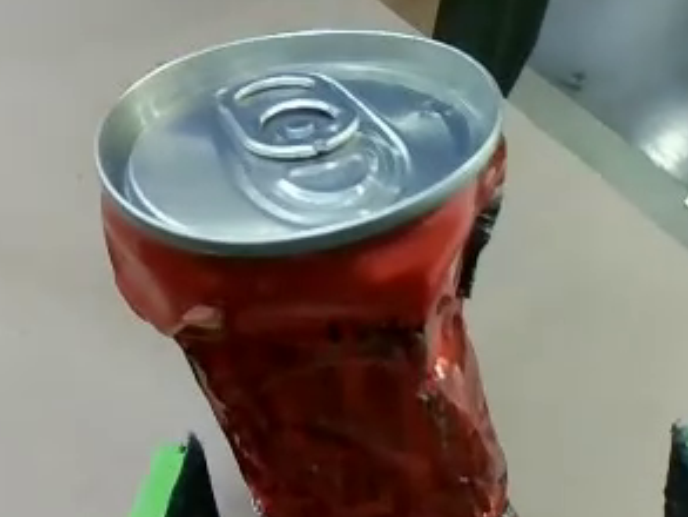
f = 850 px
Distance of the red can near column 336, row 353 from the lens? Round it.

About 0.11 m

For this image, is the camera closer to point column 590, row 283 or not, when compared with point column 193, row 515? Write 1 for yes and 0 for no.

0

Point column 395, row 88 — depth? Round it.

About 0.11 m

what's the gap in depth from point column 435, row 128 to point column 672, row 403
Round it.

About 0.11 m

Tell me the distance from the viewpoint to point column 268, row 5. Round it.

About 0.33 m

